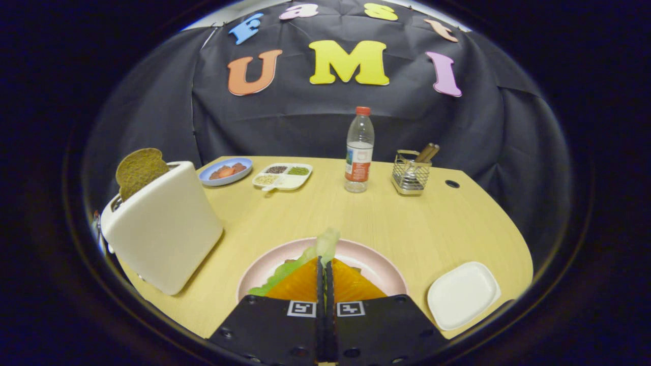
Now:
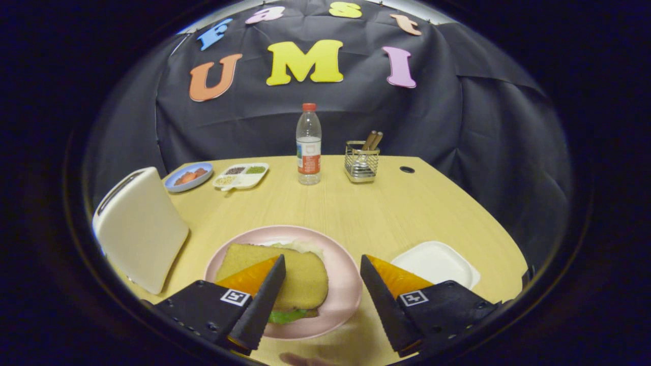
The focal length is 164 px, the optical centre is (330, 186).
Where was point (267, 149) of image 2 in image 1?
[310, 149]
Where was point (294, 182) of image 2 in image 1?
[340, 188]
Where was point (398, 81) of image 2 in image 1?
[444, 88]
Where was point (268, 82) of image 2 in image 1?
[312, 80]
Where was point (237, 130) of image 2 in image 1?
[279, 128]
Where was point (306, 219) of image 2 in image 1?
[353, 230]
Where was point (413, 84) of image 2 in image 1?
[458, 93]
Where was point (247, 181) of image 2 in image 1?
[290, 183]
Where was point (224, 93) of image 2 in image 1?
[266, 89]
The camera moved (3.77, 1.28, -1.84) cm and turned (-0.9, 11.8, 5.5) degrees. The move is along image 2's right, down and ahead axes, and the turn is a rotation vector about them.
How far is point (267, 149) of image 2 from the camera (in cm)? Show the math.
In image 1: (310, 149)
Lens distortion: too large to triangulate
Estimated depth ≈ 73.2 cm
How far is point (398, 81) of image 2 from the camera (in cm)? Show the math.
In image 1: (444, 88)
Lens distortion: too large to triangulate
Estimated depth ≈ 59.5 cm
